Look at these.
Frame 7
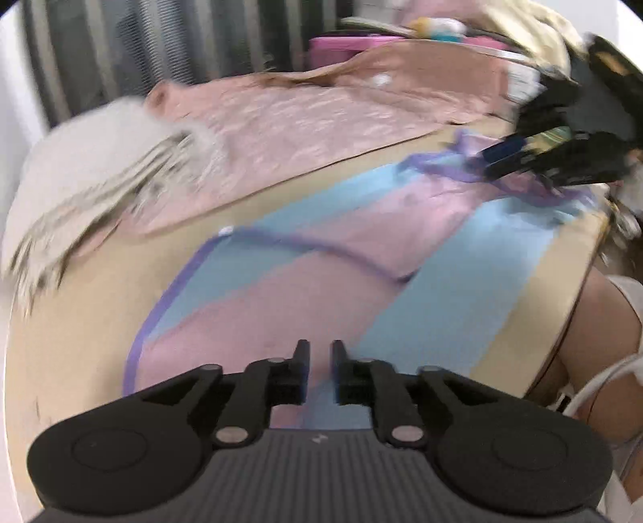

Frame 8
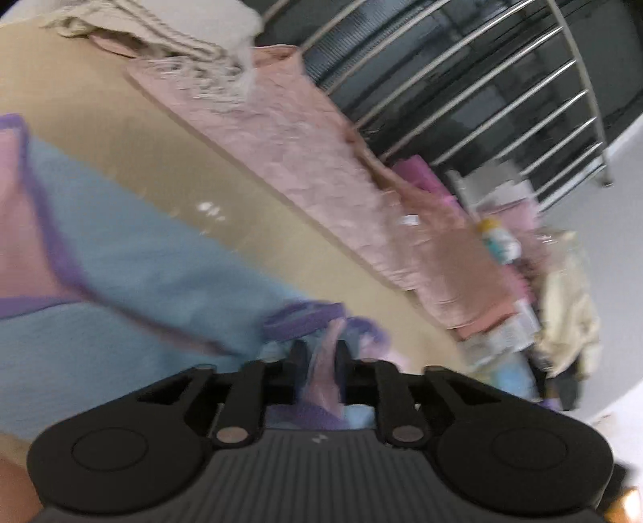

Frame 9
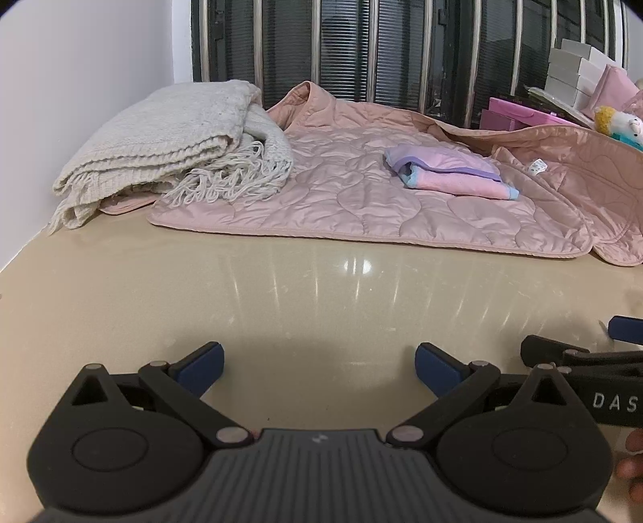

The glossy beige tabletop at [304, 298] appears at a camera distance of 19 cm.
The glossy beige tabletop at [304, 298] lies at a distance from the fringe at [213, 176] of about 19 cm.
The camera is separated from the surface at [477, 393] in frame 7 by 7 cm.
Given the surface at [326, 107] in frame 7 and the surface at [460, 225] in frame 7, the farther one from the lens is the surface at [326, 107] in frame 7.
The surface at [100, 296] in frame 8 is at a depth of 12 cm.
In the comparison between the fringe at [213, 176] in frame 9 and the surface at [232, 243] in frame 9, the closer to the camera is the surface at [232, 243] in frame 9.
